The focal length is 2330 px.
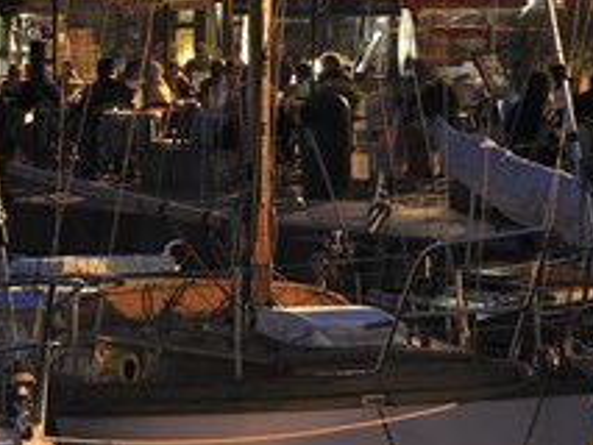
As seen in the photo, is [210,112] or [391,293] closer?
[391,293]

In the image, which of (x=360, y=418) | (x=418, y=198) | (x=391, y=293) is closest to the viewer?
(x=360, y=418)

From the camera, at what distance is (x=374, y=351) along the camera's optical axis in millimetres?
13339

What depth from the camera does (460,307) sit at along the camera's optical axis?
1377 cm

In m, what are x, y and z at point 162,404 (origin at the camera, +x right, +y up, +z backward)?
(-0.74, -1.00, -12.91)

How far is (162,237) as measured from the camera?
75.1 ft

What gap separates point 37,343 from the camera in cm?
1250

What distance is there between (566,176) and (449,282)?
4.70ft

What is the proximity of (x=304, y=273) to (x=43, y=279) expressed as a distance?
24.3ft

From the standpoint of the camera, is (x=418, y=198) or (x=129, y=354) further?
(x=418, y=198)

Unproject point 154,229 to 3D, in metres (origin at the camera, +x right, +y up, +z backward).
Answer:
(-1.42, -0.07, -23.28)

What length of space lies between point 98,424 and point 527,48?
2243 centimetres

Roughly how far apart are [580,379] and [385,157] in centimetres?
1296

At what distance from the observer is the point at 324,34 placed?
4335cm

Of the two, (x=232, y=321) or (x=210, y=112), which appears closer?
(x=232, y=321)

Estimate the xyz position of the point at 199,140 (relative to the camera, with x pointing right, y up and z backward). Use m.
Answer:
(-1.06, 0.90, -25.44)

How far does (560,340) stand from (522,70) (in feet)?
70.6

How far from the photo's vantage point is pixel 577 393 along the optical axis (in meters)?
12.6

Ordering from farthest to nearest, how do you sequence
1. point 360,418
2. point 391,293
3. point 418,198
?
point 418,198 → point 391,293 → point 360,418

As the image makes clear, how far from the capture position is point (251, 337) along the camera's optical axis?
14.0m

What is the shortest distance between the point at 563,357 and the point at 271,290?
2617 millimetres

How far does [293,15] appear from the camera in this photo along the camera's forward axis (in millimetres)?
40331

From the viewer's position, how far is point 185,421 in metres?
12.9
